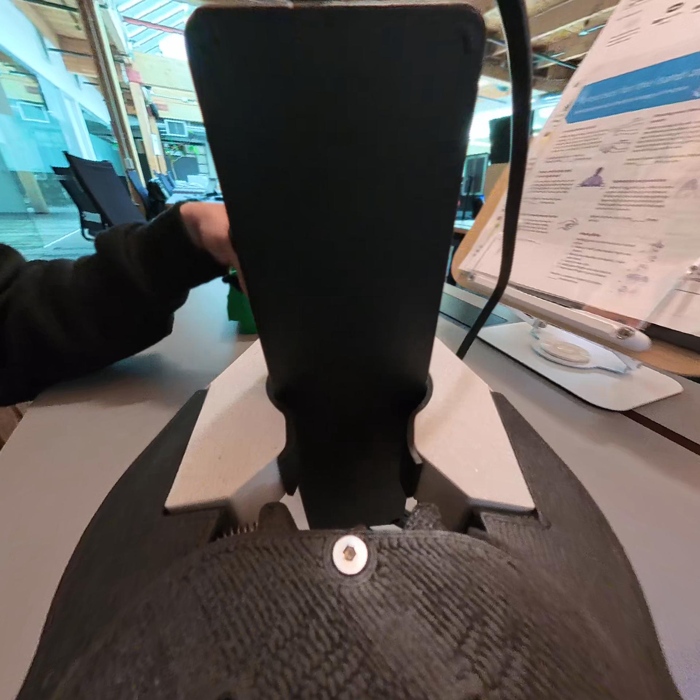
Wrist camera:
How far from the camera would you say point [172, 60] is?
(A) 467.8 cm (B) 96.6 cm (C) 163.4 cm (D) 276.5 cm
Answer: A
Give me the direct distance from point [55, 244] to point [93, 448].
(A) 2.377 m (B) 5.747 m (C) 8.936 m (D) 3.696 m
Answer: B
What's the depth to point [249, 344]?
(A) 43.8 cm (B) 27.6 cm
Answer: A
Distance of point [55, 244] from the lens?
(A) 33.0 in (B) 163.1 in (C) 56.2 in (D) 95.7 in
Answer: B
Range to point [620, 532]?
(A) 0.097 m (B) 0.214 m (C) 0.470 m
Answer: B
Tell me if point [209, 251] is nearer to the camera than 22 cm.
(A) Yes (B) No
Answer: B
